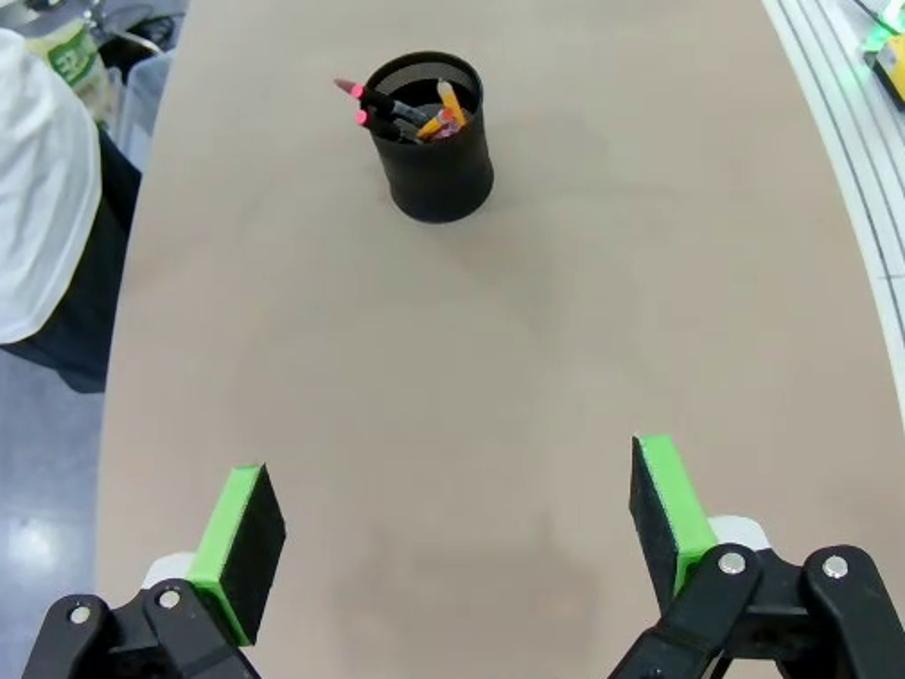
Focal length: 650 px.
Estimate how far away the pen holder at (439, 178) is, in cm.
47.8
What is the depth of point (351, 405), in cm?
44.5
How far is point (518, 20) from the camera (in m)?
0.570
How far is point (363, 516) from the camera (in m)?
0.413
